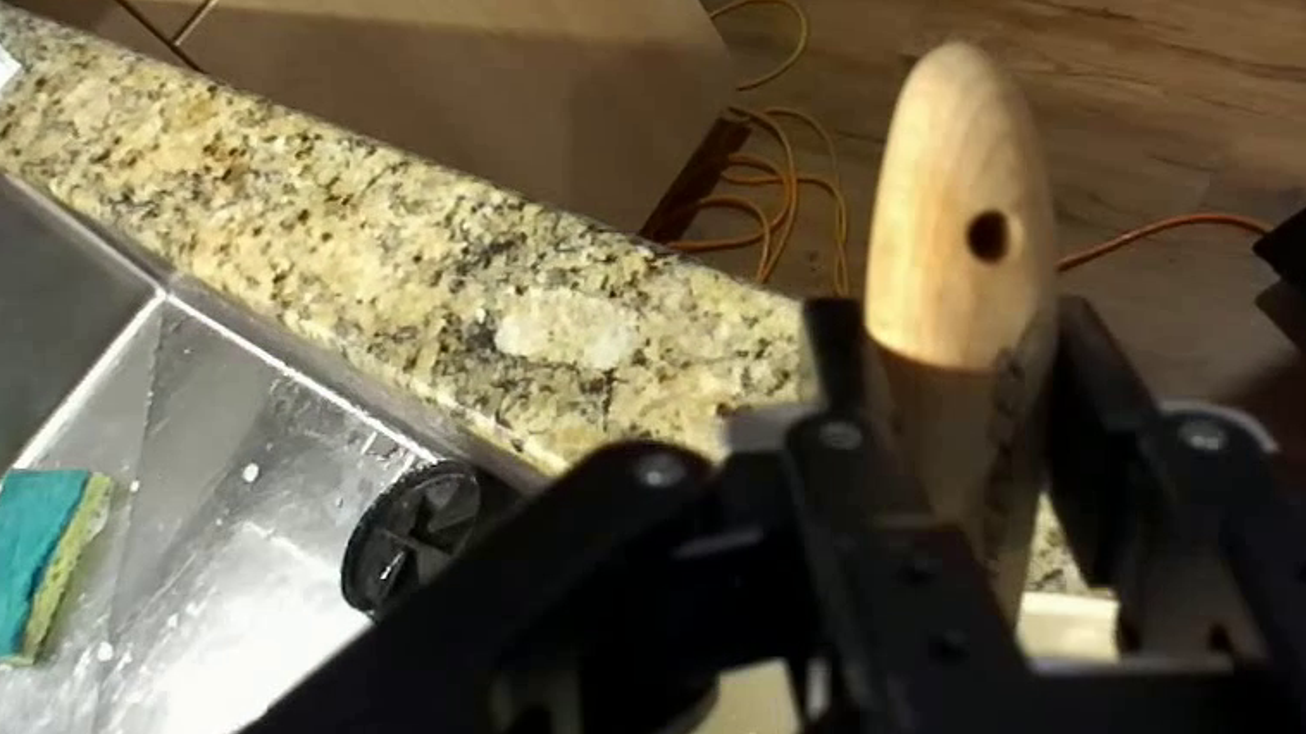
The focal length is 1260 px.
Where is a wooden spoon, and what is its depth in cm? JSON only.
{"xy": [957, 186], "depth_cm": 14.9}
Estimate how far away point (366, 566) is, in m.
0.62
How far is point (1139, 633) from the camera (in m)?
0.14
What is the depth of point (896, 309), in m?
0.15
